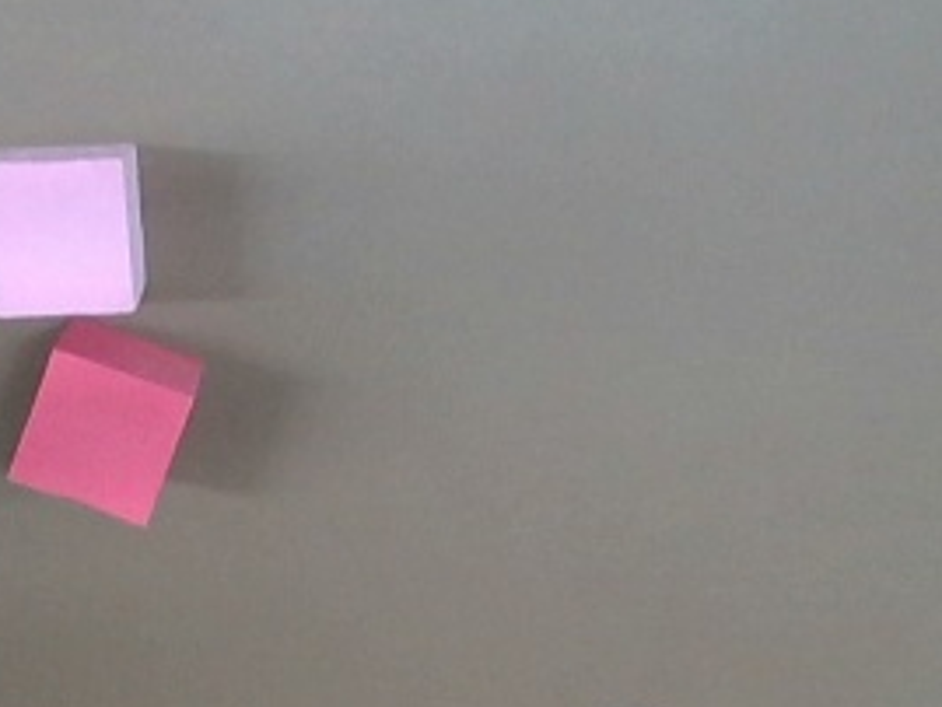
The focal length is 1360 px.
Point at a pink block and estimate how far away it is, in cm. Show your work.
Position in the image: (117, 393)
Edge pixels: (79, 498), (137, 337)
Size in pixels = sqrt((137 - 79)^2 + (498 - 337)^2) = 171 px
Actual size ≈ 7.2 cm
Distance = focal length * actual size / size in pixels = 1360 * 7.2 / 171 = 57.3 cm
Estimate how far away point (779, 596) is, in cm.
62.0
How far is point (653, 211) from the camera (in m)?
0.587
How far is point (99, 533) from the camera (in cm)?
61.5
